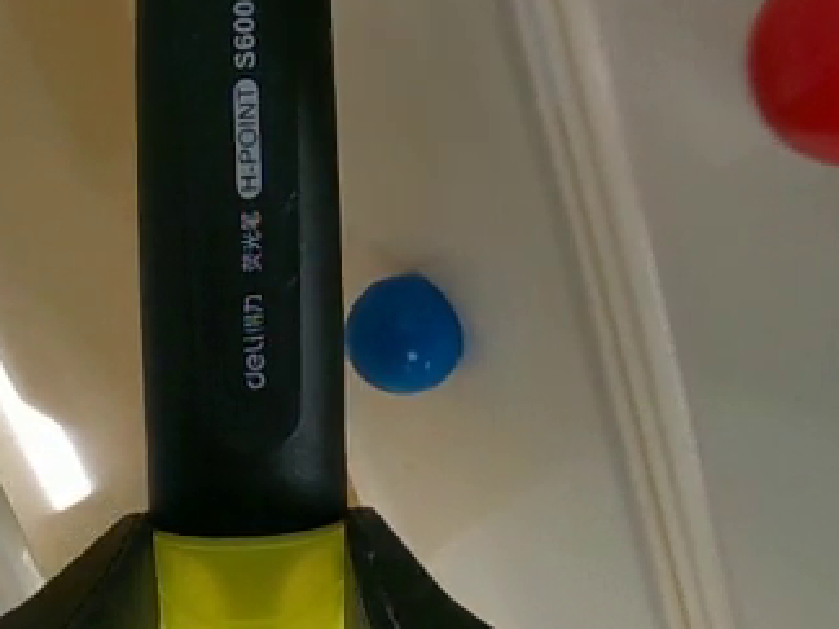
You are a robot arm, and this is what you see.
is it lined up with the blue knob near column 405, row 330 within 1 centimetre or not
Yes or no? no
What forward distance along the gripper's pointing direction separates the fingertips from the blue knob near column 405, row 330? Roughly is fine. 3 centimetres
